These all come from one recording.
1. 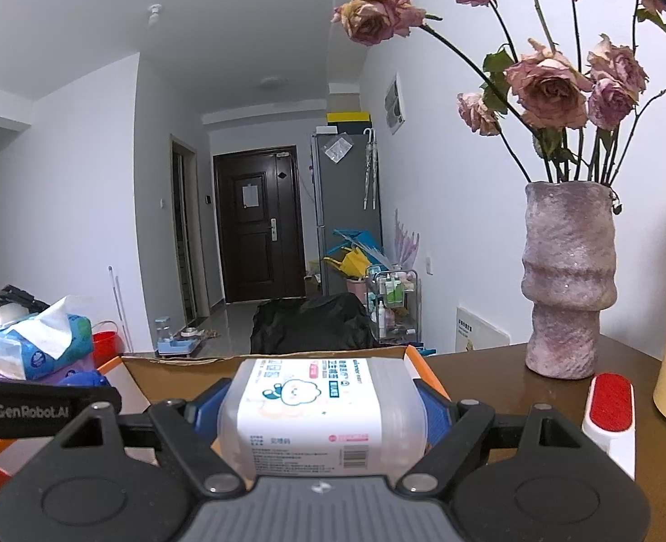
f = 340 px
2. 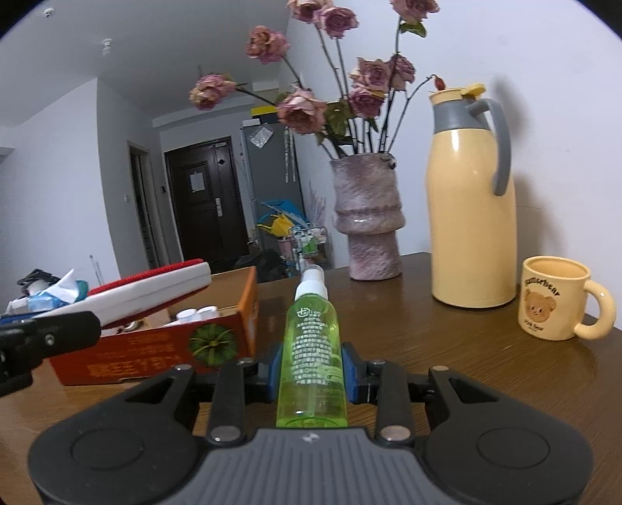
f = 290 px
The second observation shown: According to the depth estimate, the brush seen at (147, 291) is 18 cm from the camera.
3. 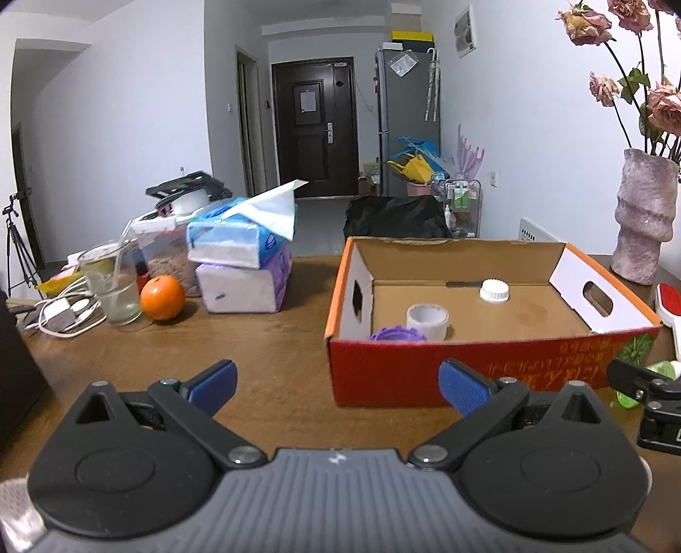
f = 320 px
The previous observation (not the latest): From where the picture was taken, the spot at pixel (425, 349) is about 30 cm away.
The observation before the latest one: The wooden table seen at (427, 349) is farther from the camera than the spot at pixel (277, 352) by 18 cm.
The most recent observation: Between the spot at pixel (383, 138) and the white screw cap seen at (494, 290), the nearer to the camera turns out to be the white screw cap seen at (494, 290).
